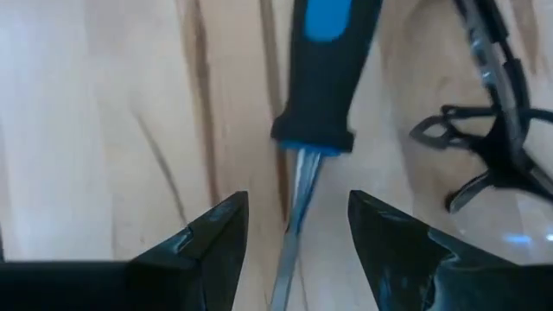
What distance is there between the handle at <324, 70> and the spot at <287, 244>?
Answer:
75 millimetres
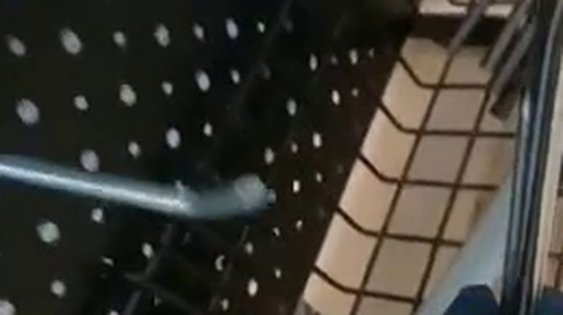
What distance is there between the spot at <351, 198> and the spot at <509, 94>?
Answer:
99 millimetres
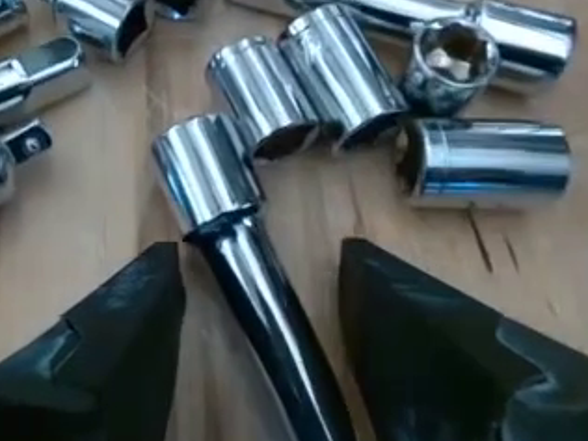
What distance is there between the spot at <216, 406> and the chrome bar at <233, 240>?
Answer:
25 millimetres
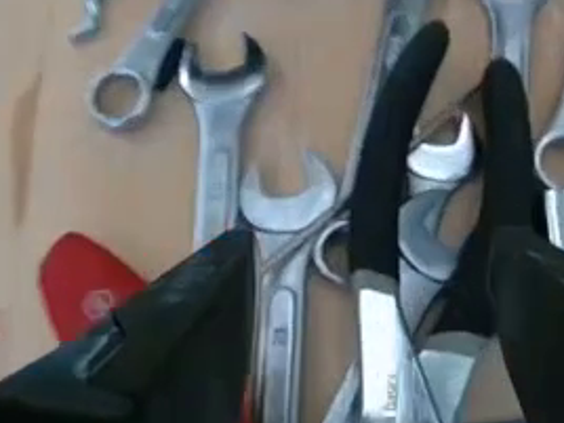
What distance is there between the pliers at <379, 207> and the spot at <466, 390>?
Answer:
44 millimetres
